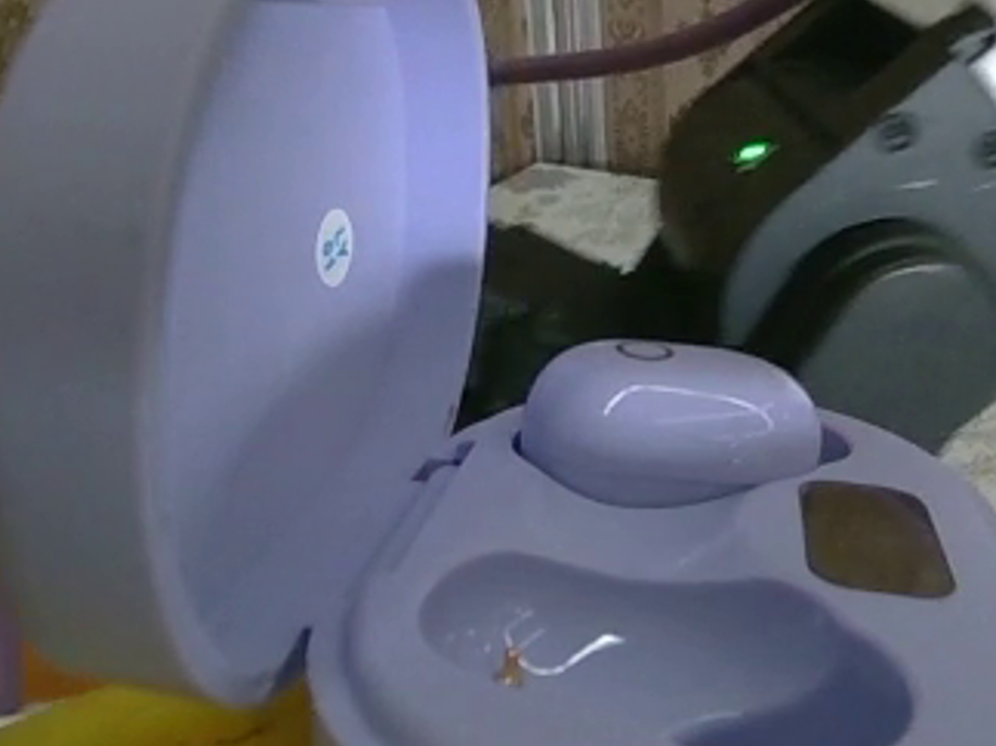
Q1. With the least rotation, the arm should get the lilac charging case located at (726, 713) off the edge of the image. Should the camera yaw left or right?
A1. left

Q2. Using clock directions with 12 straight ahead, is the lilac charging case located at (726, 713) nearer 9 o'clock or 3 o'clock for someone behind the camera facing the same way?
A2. 3 o'clock

